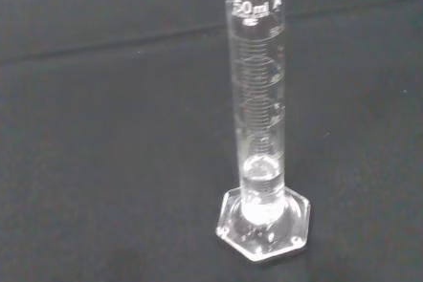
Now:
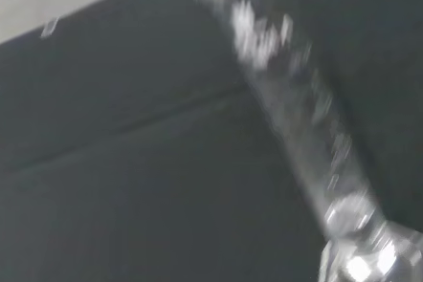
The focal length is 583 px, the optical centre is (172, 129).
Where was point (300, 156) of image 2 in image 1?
[245, 110]
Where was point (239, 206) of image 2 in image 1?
[147, 148]
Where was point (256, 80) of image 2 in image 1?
[235, 38]
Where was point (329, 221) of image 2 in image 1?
[245, 170]
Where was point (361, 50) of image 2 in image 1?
hidden
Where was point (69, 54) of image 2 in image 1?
out of view
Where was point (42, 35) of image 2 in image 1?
out of view
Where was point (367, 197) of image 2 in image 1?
[281, 156]
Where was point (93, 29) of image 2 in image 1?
out of view
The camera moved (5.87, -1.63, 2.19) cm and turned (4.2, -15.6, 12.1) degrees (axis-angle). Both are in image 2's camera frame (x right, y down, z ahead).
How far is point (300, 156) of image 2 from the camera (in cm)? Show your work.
In image 1: (245, 110)
Lens distortion: small
Corrected for the turn = (245, 110) rotated by (-4.2, 15.6, -12.1) degrees = (413, 119)
Disparity in x = 413 - 300 = 113 px
Pixels from centre = 413 - 172 = 241 px
Depth = (focal length × move right - pixels from centre × move ahead) / disparity = (583 × 5.87 - 241 × 2.19) / 113 = (3422.21 - 527.79) / 113 = 2894.42 / 113 = 25.6 cm
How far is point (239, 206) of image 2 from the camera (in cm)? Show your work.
In image 1: (147, 148)
Lens distortion: small
Corrected for the turn = (147, 148) rotated by (-4.2, 15.6, -12.1) degrees = (317, 180)
Disparity in x = 317 - 239 = 78 px
Pixels from centre = 317 - 172 = 145 px
Depth = (focal length × move right - pixels from centre × move ahead) / disparity = (583 × 5.87 - 145 × 2.19) / 78 = (3422.21 - 317.55) / 78 = 3104.66 / 78 = 39.8 cm
